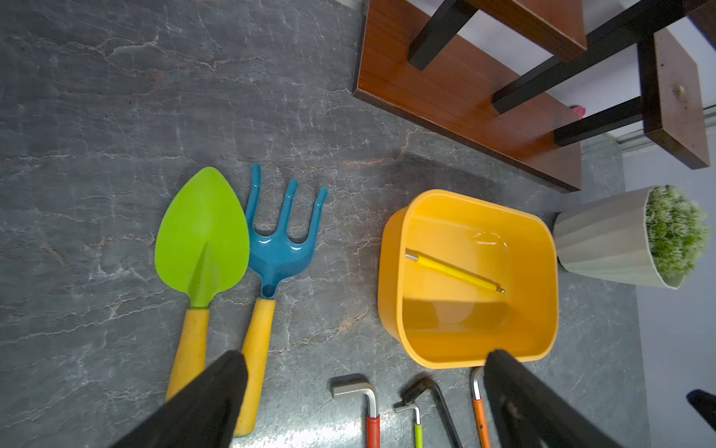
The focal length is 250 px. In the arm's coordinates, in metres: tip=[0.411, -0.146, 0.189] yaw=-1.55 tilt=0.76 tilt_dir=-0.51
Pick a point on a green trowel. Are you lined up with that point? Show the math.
Green trowel: at (202, 238)
Where the gripper would land if lowered vertically: (286, 303)
Gap right in the image ≈ -0.075 m
Gap up in the image ≈ 0.058 m
Image right, in the arm's axes = (cos(yaw), sin(yaw)) = (cos(-1.55), sin(-1.55)) = (0.021, -1.000)
Image up, in the arm's axes = (-sin(yaw), cos(yaw)) = (1.000, 0.021)
Move = gap right * image right + gap up * image up = -0.075 * (0.021, -1.000) + 0.058 * (1.000, 0.021) = (0.056, 0.076) m
Target = tip + move = (0.411, -0.146) + (0.056, 0.076) = (0.467, -0.070) m
Length of the move = sqrt(0.056^2 + 0.076^2) = 0.094 m
Lined up (within 0.02 m)? 0.094 >= 0.02, so no
